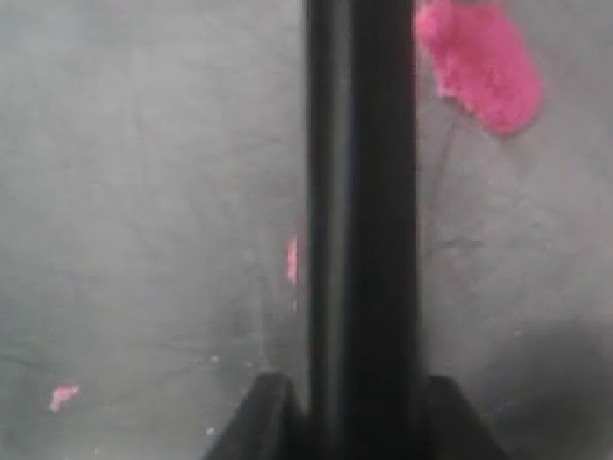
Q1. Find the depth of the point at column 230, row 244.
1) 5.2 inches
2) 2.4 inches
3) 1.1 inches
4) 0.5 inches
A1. 1

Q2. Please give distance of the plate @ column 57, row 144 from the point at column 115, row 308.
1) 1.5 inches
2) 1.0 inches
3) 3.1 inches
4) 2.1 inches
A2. 2

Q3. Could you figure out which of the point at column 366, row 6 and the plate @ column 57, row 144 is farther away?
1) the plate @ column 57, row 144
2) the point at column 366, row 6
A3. 1

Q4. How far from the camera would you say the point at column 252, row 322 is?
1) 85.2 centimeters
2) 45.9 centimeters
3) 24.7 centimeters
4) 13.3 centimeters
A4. 4

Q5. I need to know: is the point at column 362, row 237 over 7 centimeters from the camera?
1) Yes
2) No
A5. 1

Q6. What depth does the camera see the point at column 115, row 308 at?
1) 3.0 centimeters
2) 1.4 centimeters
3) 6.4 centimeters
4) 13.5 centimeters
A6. 4

